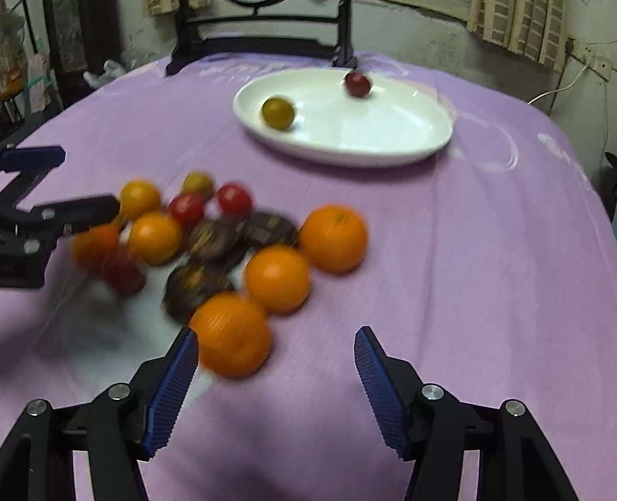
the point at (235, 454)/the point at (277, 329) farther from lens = The point at (277, 329)
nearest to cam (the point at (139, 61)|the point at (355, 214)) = The point at (355, 214)
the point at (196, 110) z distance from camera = 364 millimetres
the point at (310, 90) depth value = 390 millimetres
